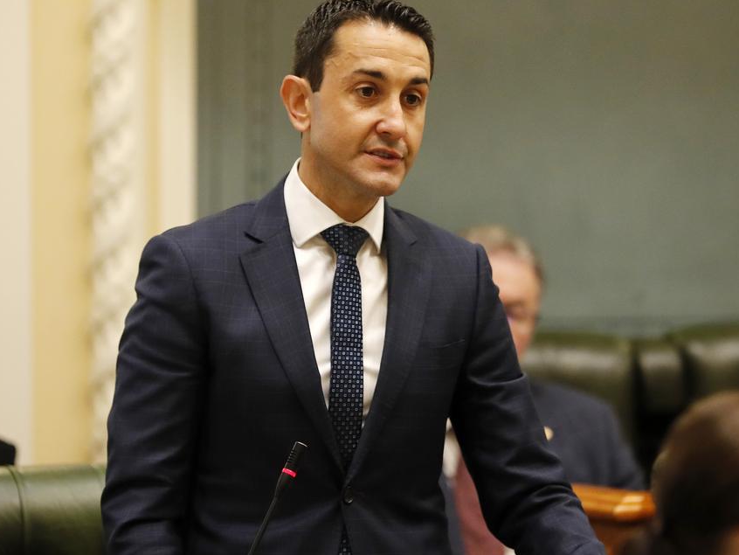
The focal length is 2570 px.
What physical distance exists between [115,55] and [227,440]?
12.2 ft

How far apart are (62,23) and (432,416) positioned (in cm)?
366

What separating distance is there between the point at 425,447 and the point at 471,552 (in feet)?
6.40

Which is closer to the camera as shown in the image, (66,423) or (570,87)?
(66,423)

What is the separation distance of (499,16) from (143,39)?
2.06 metres

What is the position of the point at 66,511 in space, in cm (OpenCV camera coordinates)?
(-51, 39, 432)

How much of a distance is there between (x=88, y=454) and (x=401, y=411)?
381 cm

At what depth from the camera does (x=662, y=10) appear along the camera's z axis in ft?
30.7

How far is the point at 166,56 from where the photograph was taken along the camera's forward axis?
27.4ft

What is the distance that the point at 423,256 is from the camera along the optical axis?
3815mm

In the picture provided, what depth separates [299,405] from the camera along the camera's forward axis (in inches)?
138

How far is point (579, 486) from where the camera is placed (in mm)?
5131

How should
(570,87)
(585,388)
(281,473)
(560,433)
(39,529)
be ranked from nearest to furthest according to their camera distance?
(281,473)
(39,529)
(560,433)
(585,388)
(570,87)

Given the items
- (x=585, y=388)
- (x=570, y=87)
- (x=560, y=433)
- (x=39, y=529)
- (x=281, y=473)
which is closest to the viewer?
(x=281, y=473)

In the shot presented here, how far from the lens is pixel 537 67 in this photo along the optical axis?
9255mm

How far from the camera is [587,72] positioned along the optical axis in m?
9.30

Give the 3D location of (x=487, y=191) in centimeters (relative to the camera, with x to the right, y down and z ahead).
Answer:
(43, -31, 928)

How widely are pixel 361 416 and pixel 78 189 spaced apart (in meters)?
3.73

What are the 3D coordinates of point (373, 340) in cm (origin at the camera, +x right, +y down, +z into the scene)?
(1, 9, 365)

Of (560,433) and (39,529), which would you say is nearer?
(39,529)

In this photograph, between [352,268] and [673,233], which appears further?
[673,233]

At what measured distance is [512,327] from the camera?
610cm

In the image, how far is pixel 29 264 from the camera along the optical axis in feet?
22.7
